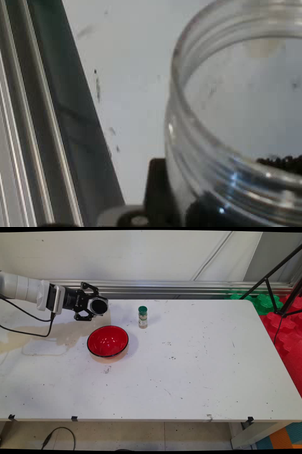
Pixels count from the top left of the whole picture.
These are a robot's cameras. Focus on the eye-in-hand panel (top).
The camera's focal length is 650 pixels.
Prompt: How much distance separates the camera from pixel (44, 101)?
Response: Somewhere near 67.0 centimetres.

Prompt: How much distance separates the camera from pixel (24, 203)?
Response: Somewhere near 58.8 centimetres.

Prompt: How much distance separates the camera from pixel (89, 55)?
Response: Somewhere near 52.0 centimetres.

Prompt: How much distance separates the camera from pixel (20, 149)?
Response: Somewhere near 61.2 centimetres.

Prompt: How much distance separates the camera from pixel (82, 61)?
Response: Somewhere near 52.6 centimetres.

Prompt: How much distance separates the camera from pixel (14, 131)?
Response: Somewhere near 62.5 centimetres.

